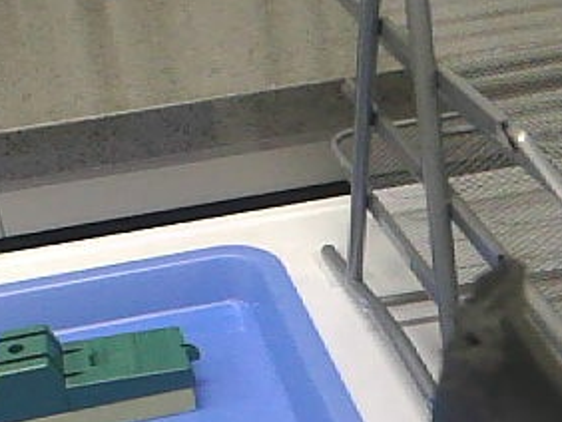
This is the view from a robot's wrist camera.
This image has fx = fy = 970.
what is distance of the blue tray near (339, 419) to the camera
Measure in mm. 477 millimeters.
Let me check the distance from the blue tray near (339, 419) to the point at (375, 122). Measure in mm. 162 millimeters.
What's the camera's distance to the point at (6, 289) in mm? 598 millimeters.
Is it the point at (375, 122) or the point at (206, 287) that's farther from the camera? The point at (206, 287).
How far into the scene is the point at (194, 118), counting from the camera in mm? 696 millimeters.
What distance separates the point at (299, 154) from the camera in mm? 735 millimeters.
